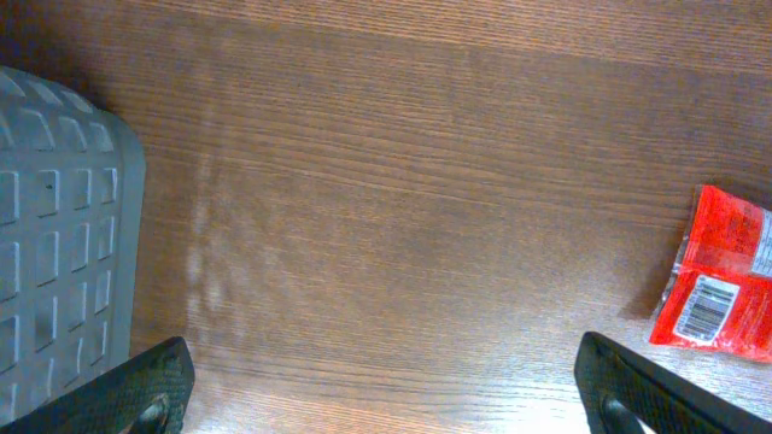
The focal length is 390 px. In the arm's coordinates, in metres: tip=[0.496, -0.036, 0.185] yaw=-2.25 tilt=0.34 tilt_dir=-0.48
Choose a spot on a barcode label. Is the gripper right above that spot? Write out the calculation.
Barcode label: at (714, 294)
Going straight down, the gripper lands at: (404, 231)
Error right in the picture ≈ 0.208 m
Error up in the picture ≈ -0.036 m
Picture right, in the arm's axes = (cos(yaw), sin(yaw)) = (cos(-2.25), sin(-2.25)) = (-0.628, -0.778)
Picture up, in the arm's axes = (-sin(yaw), cos(yaw)) = (0.778, -0.628)
Move = error right × picture right + error up × picture up = 0.208 × (-0.628, -0.778) + (-0.036) × (0.778, -0.628) = (-0.159, -0.139) m
New position = tip + move = (0.496, -0.036) + (-0.159, -0.139) = (0.337, -0.175) m
Length of the move = √((-0.159)² + (-0.139)²) = 0.211 m
Lined up (within 0.02 m)? 0.211 ≥ 0.02, so no
